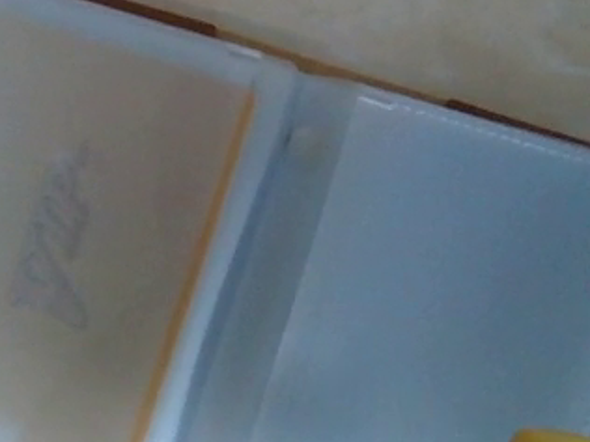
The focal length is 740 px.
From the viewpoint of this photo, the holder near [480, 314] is 13.3cm away.
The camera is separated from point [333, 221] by 13.2cm.
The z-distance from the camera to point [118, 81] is 13.1cm.
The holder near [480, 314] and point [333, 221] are 3.0cm apart.
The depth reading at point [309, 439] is 13.2cm.
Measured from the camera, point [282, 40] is 14.2cm away.
